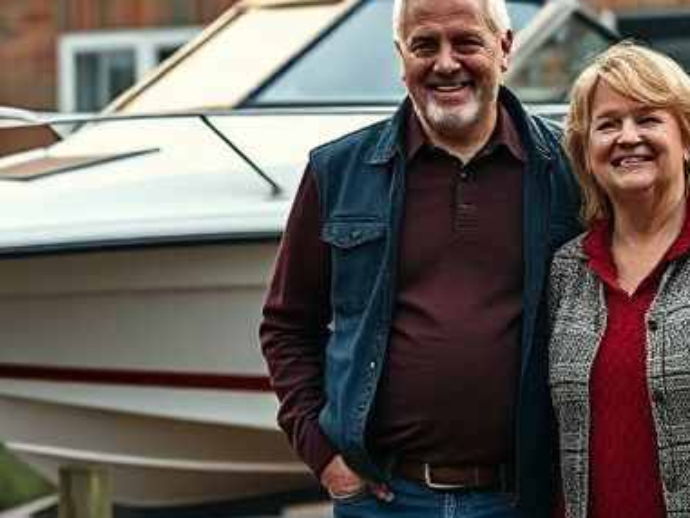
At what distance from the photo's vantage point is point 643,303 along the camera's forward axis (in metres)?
4.10

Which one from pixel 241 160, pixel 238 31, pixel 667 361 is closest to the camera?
pixel 667 361

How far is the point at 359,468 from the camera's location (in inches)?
169

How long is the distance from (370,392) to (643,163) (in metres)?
0.62

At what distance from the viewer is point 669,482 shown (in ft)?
13.3

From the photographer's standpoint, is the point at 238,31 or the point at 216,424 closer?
the point at 216,424

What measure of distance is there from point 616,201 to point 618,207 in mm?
13

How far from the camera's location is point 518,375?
167 inches

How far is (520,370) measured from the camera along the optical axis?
4225mm

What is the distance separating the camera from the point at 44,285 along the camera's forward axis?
767cm

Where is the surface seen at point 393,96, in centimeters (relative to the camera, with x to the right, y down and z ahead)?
(17, -55, 849)

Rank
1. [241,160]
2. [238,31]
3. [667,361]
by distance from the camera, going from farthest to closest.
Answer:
[238,31], [241,160], [667,361]

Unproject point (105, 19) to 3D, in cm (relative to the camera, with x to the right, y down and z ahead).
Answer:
(-151, -152, 1569)

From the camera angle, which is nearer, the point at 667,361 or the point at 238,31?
the point at 667,361

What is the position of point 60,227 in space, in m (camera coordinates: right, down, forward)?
(-0.86, -0.10, 7.52)

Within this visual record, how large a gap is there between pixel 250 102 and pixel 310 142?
57 cm

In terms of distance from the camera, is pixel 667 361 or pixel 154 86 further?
pixel 154 86

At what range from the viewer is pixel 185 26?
15330mm

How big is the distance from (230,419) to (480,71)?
371cm

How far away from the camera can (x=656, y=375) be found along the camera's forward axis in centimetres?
403

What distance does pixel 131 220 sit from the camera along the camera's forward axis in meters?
7.58

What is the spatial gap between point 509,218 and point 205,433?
12.5 feet

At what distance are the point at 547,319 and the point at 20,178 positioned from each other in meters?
3.93
